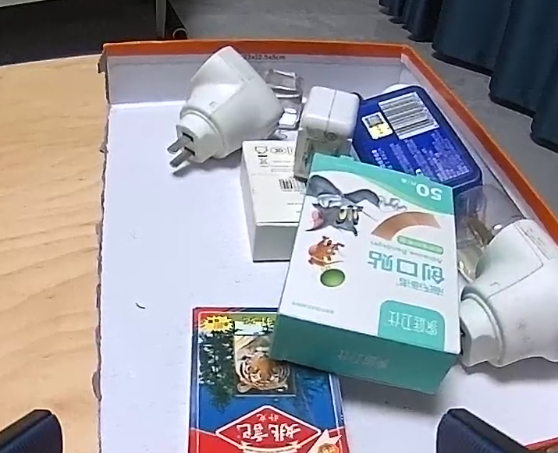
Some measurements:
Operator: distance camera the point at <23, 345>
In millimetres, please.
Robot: 256
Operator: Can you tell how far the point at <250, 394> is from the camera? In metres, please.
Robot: 0.230
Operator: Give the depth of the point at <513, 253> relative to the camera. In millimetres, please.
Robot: 270
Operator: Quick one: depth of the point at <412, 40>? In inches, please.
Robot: 66.9
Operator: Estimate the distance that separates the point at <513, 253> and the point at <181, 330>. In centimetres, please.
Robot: 16.6
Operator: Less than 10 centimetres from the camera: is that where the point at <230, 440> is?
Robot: no
